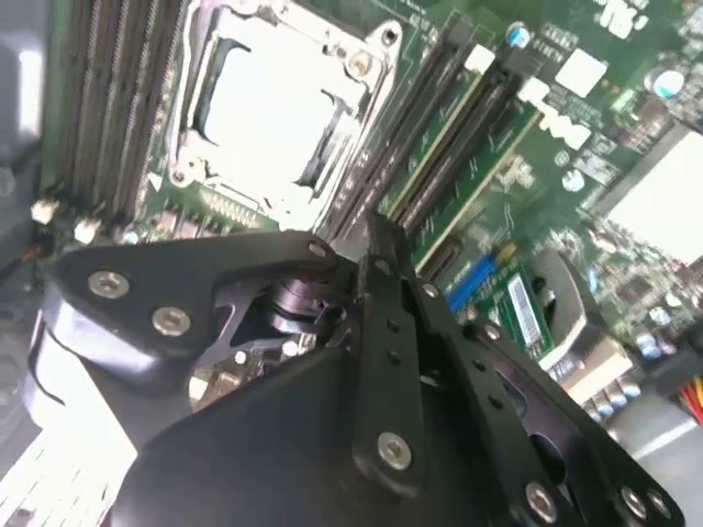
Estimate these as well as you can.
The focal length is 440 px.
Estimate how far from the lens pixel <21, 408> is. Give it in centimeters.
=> 19.8 centimetres.
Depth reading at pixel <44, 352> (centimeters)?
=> 7.3 centimetres.
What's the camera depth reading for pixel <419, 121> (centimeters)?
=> 16.8 centimetres.
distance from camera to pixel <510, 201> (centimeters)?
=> 18.5 centimetres.
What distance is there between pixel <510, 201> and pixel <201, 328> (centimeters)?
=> 14.8 centimetres.
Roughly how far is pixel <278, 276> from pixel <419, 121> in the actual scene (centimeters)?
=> 9.5 centimetres.
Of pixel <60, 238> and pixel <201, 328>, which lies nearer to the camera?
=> Pixel <201, 328>.
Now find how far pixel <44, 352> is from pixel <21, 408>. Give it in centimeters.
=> 16.8 centimetres.
